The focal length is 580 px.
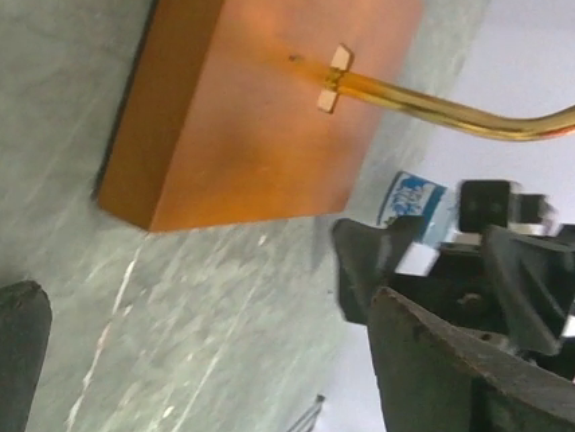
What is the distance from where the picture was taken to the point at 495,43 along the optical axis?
78.8 centimetres

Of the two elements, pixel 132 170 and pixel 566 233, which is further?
pixel 566 233

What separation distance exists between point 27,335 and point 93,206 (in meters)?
0.040

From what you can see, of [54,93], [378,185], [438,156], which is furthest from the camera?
[438,156]

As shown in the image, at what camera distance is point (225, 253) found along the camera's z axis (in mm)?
256

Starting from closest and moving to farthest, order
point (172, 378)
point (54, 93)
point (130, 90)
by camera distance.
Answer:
point (54, 93) < point (130, 90) < point (172, 378)

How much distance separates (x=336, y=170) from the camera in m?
0.289

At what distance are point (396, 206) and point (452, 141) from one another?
9.35 inches

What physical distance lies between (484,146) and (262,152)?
646 mm

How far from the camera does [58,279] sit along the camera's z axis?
15.1 cm

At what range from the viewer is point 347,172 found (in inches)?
12.42

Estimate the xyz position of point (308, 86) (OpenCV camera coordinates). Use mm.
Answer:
(7, -46, 210)

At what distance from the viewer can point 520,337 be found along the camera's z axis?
330 millimetres

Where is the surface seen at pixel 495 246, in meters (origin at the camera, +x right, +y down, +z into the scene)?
(0.105, 0.016, 0.306)

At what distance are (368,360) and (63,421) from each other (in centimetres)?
66.7

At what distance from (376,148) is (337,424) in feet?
1.613

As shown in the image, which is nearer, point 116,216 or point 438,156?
point 116,216

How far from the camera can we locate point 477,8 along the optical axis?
2.204 ft

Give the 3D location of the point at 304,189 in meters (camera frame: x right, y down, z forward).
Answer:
(0.007, -0.012, 0.255)

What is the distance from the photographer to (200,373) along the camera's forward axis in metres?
0.291

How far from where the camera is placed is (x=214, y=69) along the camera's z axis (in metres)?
0.144

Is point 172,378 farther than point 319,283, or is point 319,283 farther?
point 319,283

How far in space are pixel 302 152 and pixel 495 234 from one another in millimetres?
127
